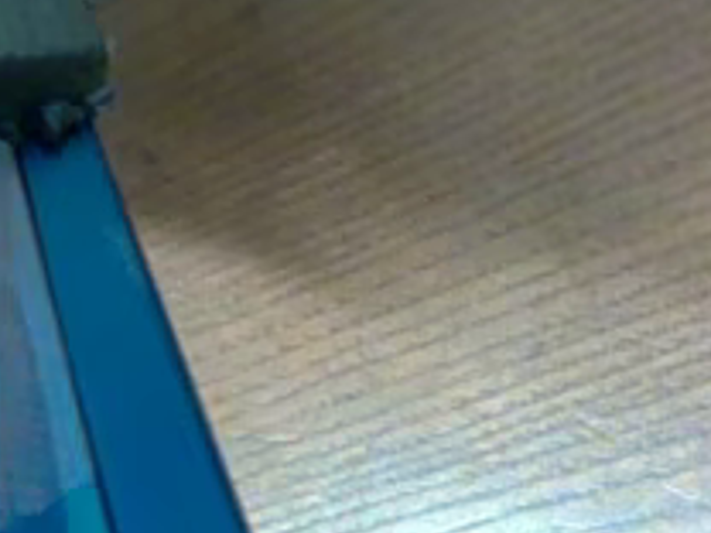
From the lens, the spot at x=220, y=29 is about 25.1 centimeters away.
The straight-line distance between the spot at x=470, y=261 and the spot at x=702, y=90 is 5.3 centimeters.
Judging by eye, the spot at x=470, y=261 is 24.2 centimeters from the camera.
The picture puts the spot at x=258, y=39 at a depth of 25.0 centimeters.
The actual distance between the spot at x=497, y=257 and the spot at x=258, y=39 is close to 6.9 centimeters.
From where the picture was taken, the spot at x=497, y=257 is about 24.2 centimeters away.
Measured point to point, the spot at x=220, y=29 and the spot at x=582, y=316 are 9.8 centimeters apart.
